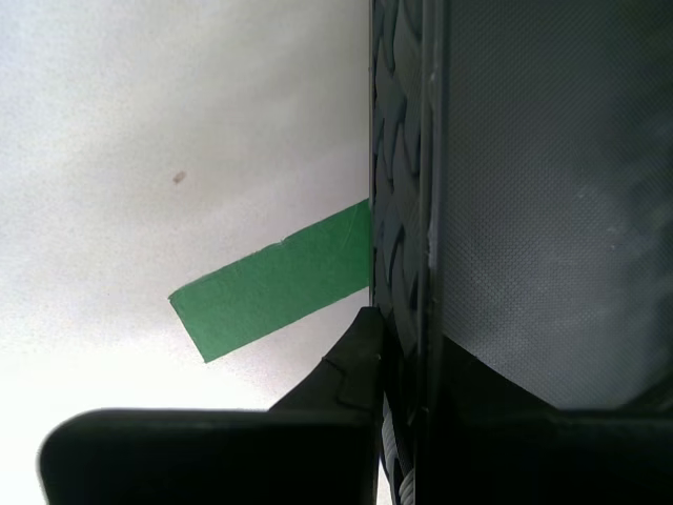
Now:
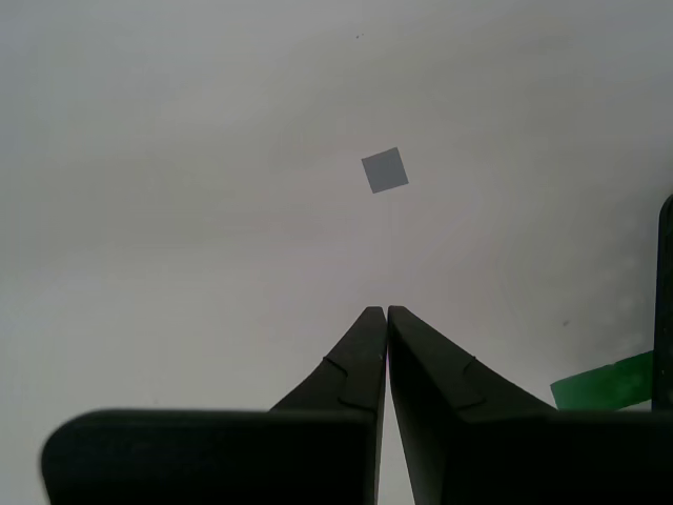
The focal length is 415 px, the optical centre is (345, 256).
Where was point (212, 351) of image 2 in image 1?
out of view
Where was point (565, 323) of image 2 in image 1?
[169, 180]
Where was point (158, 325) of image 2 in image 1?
out of view
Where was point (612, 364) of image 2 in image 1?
[274, 243]
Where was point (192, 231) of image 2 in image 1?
out of view
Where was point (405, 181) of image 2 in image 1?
out of view
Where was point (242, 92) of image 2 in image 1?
out of view
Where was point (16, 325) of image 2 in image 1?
out of view
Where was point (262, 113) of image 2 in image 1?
out of view
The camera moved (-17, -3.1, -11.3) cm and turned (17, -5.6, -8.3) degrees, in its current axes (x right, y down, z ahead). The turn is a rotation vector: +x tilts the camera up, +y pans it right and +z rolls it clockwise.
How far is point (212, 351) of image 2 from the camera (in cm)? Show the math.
In image 1: out of view, so can't triangulate
Depth by eye: about 24.3 cm
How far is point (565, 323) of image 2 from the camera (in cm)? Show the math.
In image 1: (169, 180)
Lens distortion: small
Without the rotation = (169, 180) rotated by (-17, 5.6, 8.3) degrees = (221, 284)
Shift in x = 221 - 565 = -344 px
Pixels from centre = 221 - 345 = -124 px
Depth = (focal length * move right - pixels from centre * move ahead) / shift = (415 * (-17) - (-124) * (-11.3)) / (-344) = (-7055 - 1401.2) / (-344) = -8456.2 / (-344) = 24.6 cm
